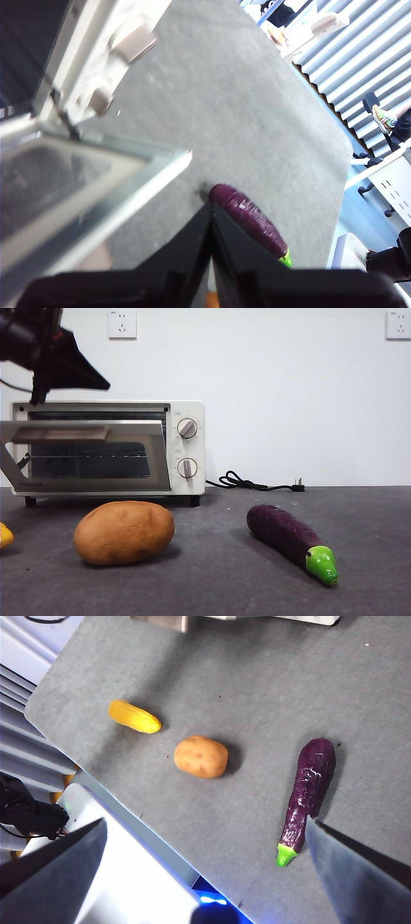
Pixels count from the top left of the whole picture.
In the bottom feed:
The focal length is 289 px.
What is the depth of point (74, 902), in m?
0.102
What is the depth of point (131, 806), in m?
0.514
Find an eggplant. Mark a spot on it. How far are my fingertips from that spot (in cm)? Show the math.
Where the fingertips would meet: pixel (210, 824), depth ≈ 13.4 cm
Eggplant: pixel (308, 792), depth ≈ 35.1 cm
Ahead = object depth − fingertip depth = 35.1 − 13.4 = 21.7 cm
Right of the fingertips ≈ 11.8 cm
Down from the fingertips ≈ 0.3 cm
Distance = √(ahead² + right² + down²) = √(21.7² + 11.8² + 0.3²) = 24.7 cm
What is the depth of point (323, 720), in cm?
40.9
